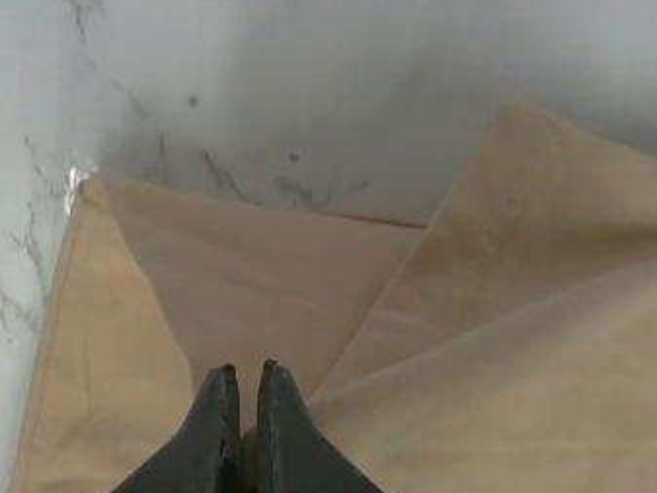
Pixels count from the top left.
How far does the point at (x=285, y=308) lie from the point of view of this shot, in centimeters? 28.3 cm.
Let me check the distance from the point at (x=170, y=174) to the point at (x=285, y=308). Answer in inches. 2.6 in.
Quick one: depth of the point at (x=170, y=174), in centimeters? 26.3 cm.
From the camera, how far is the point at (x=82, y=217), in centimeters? 26.1 cm.
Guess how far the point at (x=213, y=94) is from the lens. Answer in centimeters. 25.9 cm.
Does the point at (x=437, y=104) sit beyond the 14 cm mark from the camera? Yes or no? Yes.
